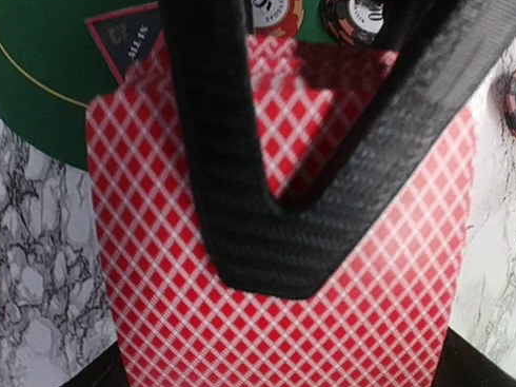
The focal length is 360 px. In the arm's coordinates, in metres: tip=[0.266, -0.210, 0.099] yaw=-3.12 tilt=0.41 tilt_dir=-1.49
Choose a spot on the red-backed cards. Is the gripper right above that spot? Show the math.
Red-backed cards: at (289, 344)
Spot straight below the gripper: (292, 257)
Error right in the picture ≈ 0.001 m
Error up in the picture ≈ 0.023 m, after correcting for the viewing angle (in raw pixels, the point is below the landing spot)
Picture right, in the arm's axes = (cos(yaw), sin(yaw)) = (cos(-3.12), sin(-3.12)) = (-1.000, -0.022)
Picture up, in the arm's axes = (-sin(yaw), cos(yaw)) = (0.022, -1.000)
Move = error right × picture right + error up × picture up = 0.001 × (-1.000, -0.022) + 0.023 × (0.022, -1.000) = (0.000, -0.023) m
Target = tip + move = (0.266, -0.210) + (0.000, -0.023) = (0.266, -0.233) m
Length of the move = √(0.000² + (-0.023)²) = 0.023 m
Lined up (within 0.02 m)? 0.023 ≥ 0.02, so no
